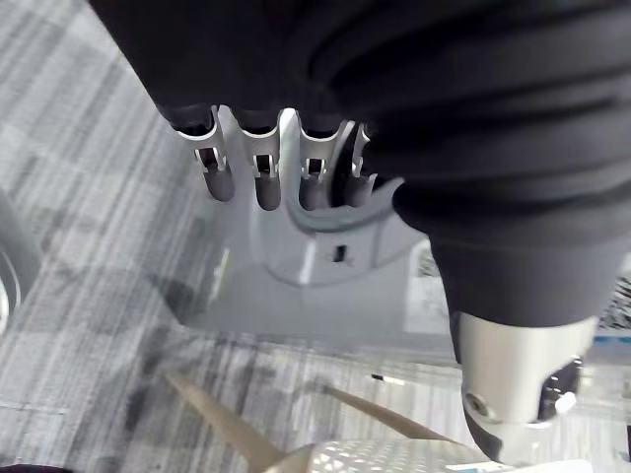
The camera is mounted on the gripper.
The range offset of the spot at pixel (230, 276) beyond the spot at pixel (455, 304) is 48.0 cm.
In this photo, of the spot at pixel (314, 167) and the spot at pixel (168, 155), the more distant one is the spot at pixel (168, 155).
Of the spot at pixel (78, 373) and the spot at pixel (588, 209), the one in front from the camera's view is the spot at pixel (588, 209).
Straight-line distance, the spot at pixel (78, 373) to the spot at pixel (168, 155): 44.0 cm.
